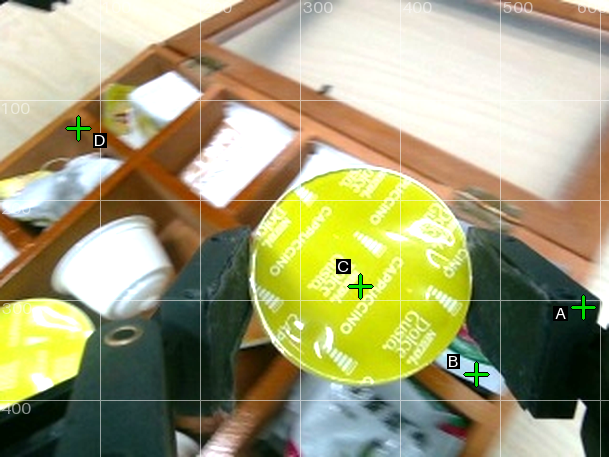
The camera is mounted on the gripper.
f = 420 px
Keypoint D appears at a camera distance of 23 cm.
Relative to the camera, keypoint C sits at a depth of 9 cm.
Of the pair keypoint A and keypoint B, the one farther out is keypoint B.
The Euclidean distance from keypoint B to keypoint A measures 8 cm.
